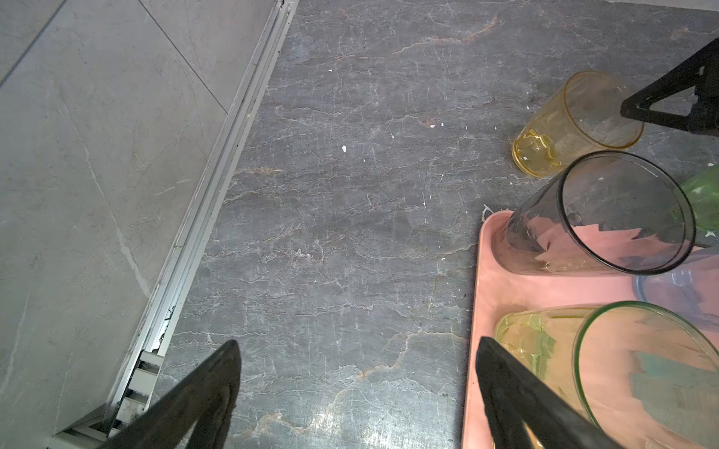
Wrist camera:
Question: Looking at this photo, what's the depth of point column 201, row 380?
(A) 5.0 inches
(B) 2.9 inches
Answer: (B)

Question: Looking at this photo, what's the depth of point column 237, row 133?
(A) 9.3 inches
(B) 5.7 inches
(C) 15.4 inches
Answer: (C)

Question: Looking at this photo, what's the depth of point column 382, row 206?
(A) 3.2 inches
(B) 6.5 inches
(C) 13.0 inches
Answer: (C)

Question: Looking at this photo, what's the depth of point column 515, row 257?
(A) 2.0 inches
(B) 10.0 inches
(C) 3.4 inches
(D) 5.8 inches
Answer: (B)

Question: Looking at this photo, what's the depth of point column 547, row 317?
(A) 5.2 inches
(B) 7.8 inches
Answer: (B)

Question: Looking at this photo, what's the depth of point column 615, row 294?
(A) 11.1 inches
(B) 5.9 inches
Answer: (A)

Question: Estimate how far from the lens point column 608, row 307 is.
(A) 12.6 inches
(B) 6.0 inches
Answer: (B)

